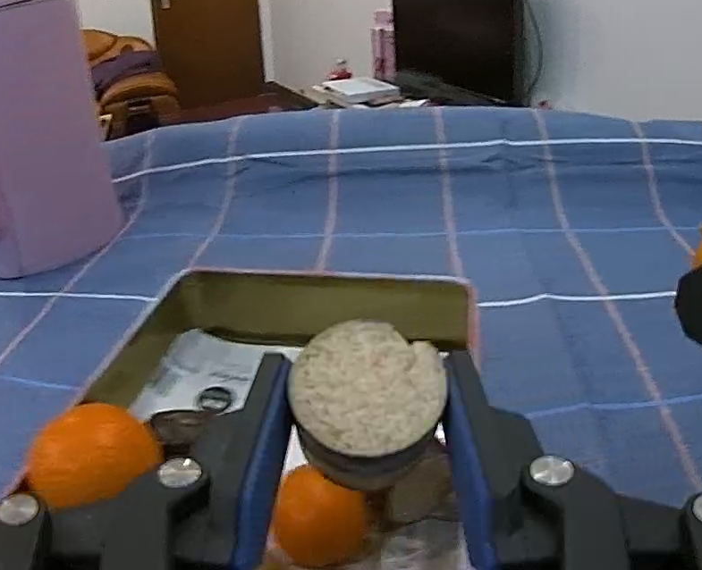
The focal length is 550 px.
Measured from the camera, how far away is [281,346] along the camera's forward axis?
0.29m

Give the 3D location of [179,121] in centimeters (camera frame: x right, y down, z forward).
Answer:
(-105.7, -98.3, 311.8)

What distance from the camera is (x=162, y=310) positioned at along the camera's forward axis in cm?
25.4

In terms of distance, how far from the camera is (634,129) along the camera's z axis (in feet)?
1.36

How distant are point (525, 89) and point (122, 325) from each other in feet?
5.46

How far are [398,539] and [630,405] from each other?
4.99 inches

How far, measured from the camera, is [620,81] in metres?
1.32

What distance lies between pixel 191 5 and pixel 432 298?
14.107ft

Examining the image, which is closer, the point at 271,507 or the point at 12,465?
the point at 271,507

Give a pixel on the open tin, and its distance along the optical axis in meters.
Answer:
(328, 285), 0.263 meters

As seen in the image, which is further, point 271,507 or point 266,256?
point 266,256

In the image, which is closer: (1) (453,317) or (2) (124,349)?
(2) (124,349)

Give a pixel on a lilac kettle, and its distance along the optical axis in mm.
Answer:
(9, 138), 327 mm

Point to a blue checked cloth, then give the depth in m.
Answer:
[559,228], 0.387 m

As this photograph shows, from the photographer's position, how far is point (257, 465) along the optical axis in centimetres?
8.7

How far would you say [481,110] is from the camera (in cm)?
44.8

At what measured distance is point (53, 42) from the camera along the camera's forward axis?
33.0 centimetres

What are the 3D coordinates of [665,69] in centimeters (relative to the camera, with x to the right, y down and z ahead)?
(81.4, -54.0, 115.9)

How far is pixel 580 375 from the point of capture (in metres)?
0.25

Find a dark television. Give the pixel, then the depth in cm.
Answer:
[457,35], 171.5 cm

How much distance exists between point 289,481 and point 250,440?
10.0 cm
